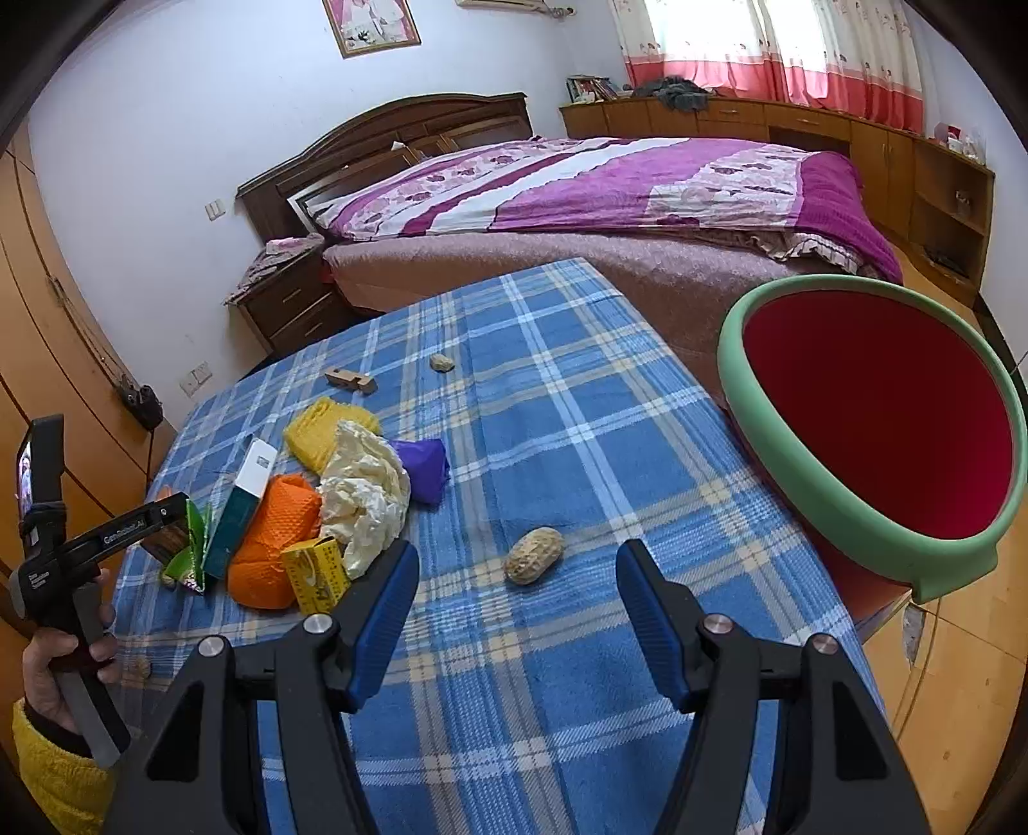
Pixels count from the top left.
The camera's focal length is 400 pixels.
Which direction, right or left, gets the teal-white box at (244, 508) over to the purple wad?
right
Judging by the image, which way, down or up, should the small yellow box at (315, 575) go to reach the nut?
up
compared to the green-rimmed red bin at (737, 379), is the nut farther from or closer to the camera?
farther
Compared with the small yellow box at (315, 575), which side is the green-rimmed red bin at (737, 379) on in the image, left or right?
right
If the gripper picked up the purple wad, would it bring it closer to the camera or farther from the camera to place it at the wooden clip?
farther
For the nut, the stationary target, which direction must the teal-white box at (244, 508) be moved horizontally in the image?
right
